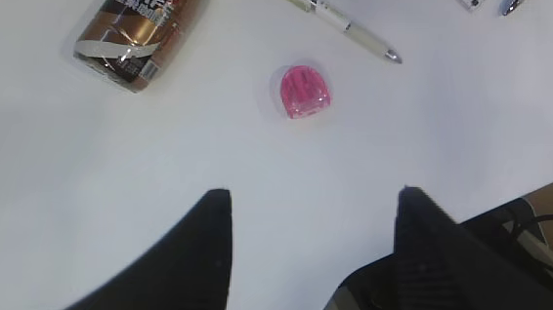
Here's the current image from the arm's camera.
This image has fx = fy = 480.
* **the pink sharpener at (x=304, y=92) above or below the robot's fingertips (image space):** above
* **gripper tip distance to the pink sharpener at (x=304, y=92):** 268 mm
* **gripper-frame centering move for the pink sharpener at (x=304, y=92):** left: 4 mm and down: 63 mm
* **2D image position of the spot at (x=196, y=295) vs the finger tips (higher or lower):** lower
